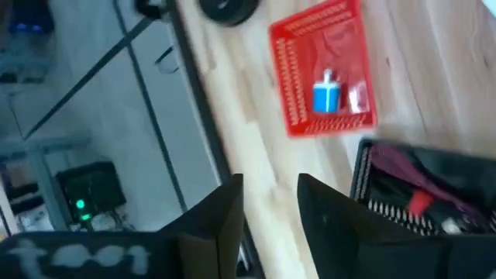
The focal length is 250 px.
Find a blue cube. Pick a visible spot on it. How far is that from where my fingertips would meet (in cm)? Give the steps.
Where the fingertips would meet: at (273, 186), depth ≈ 11.0 cm
Blue cube: at (326, 97), depth ≈ 32.4 cm
Ahead = object depth - fingertip depth = 32.4 - 11.0 = 21.4 cm
Right of the fingertips ≈ 8.9 cm
Down from the fingertips ≈ -7.7 cm
Straight-line distance = sqrt(ahead^2 + right^2 + down^2) = sqrt(21.4^2 + 8.9^2 + (-7.7)^2) = 24.4 cm
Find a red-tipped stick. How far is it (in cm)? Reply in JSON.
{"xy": [422, 203], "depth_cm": 29.3}
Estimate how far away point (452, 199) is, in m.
0.278
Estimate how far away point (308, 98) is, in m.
0.362
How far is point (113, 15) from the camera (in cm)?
204.9
